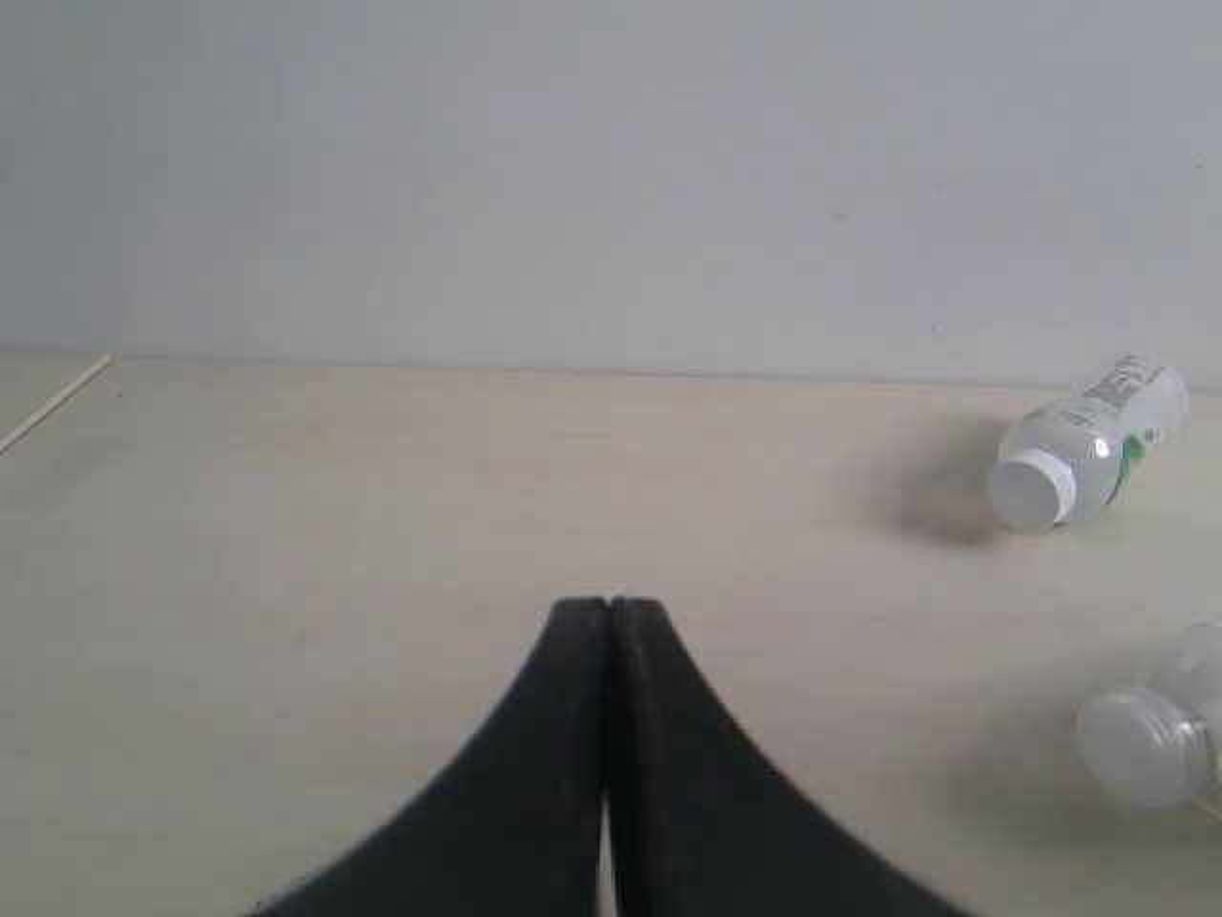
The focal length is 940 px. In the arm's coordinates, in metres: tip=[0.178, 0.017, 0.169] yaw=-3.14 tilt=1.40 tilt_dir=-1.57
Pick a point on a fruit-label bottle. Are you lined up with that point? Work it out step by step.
Fruit-label bottle: pixel (1146, 742)
Spot straight below the gripper: below the picture
Gap right in the picture ~ 0.185 m
Gap up in the picture ~ 0.139 m
Picture right, in the arm's axes = (cos(yaw), sin(yaw)) = (cos(-3.14), sin(-3.14)) = (-1.000, -0.002)
Picture up, in the arm's axes = (-sin(yaw), cos(yaw)) = (0.002, -1.000)
Move = gap right * picture right + gap up * picture up = 0.185 * (-1.000, -0.002) + 0.139 * (0.002, -1.000) = (-0.185, -0.139) m
Target = tip + move = (0.178, 0.017) + (-0.185, -0.139) = (-0.007, -0.122) m
Length of the move = sqrt((-0.185)**2 + (-0.139)**2) = 0.231 m
Lined up (within 0.02 m)? 0.231 >= 0.02, so no
